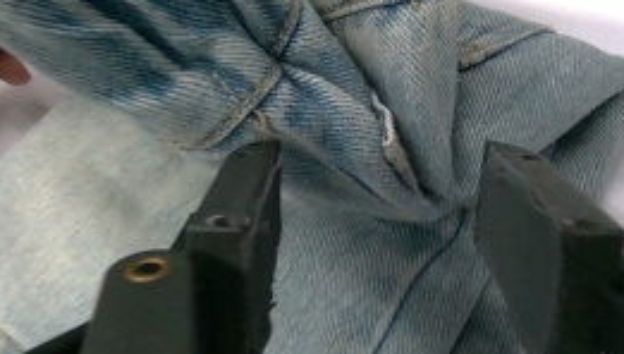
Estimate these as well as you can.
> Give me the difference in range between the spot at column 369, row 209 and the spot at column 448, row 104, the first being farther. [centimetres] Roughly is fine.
3 centimeters.
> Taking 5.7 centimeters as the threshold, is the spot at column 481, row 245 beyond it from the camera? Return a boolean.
True
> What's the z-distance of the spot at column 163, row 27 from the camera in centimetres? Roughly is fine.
11 centimeters.
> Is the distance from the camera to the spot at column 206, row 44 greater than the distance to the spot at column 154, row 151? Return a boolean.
False
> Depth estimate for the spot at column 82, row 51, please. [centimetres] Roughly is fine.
11 centimeters.
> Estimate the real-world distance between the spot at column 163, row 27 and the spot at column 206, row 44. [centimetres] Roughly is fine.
1 centimeter.
